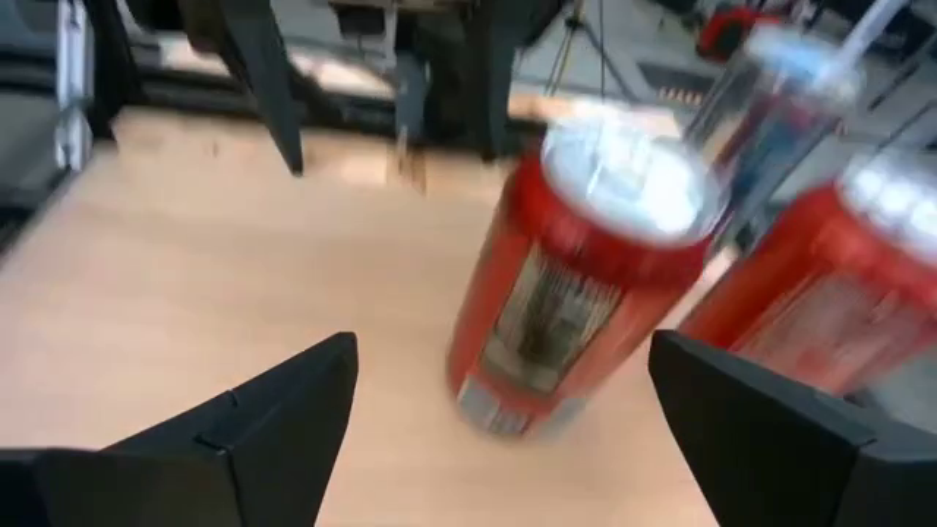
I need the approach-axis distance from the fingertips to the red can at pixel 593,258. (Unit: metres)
0.020 metres
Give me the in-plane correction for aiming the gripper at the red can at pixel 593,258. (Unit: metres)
0.023 metres right and 0.014 metres up
